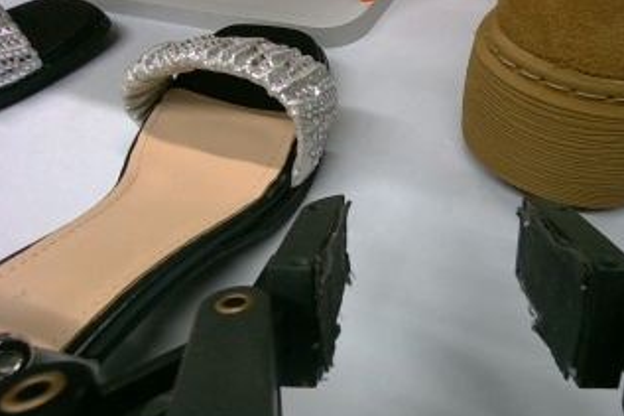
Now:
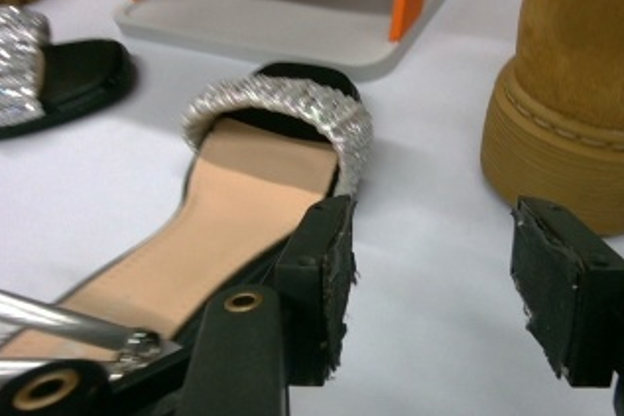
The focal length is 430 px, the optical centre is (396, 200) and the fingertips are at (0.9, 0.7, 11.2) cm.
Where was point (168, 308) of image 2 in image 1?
[74, 306]
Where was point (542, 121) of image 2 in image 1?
[529, 72]
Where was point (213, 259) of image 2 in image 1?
[141, 245]
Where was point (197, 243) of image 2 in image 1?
[125, 227]
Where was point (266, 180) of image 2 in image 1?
[216, 155]
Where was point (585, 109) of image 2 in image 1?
[580, 54]
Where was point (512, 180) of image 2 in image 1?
[496, 146]
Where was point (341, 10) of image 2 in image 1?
out of view
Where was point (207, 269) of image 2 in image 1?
[132, 257]
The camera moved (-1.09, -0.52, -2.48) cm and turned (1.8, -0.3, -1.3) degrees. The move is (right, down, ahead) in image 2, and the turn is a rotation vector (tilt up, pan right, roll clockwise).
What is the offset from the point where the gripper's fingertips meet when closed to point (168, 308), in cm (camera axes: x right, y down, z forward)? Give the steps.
In image 1: (74, 306)
Lens distortion: small
Corrected for the turn = (74, 306) rotated by (-1.8, 0.3, 1.3) degrees = (72, 313)
Disparity in x = 72 - 168 = -96 px
Pixels from centre = 72 - 396 = -324 px
Depth = (focal length * move right - pixels from centre * move ahead) / disparity = (430 * (-1.09) - (-324) * (-2.48)) / (-96) = (-468.7 - 803.52) / (-96) = -1272.22 / (-96) = 13.3 cm
Right of the camera = (x - centre x) * depth / focal length = (168 - 396) * 13.3 / 430 = -7.1 cm
Down from the camera = (y - centre y) * depth / focal length = (308 - 200) * 13.3 / 430 = 3.3 cm
Offset = (right, down, depth) - fingertips = (-7.1, 3.3, 13.3) - (0.9, 0.7, 11.2) = (-8.0, 2.6, 2.1) cm
Between the fingers? no
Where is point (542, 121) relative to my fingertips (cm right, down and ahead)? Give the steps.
In image 1: (529, 72)
Lens distortion: small
Corrected for the turn = (529, 72) rotated by (-1.8, 0.3, 1.3) degrees = (533, 89)
Disparity in y = 89 - 121 = -32 px
Pixels from centre = 89 - 200 = -111 px
Depth = (focal length * move down - pixels from centre * move ahead) / disparity = (430 * (-0.52) - (-111) * (-2.48)) / (-32) = (-223.6 - 275.28) / (-32) = -498.88 / (-32) = 15.6 cm
Right of the camera = (x - centre x) * depth / focal length = (542 - 396) * 15.6 / 430 = 5.3 cm
Down from the camera = (y - centre y) * depth / focal length = (121 - 200) * 15.6 / 430 = -2.9 cm
Offset = (right, down, depth) - fingertips = (5.3, -2.9, 15.6) - (0.9, 0.7, 11.2) = (4.4, -3.6, 4.4) cm
Between the fingers? no
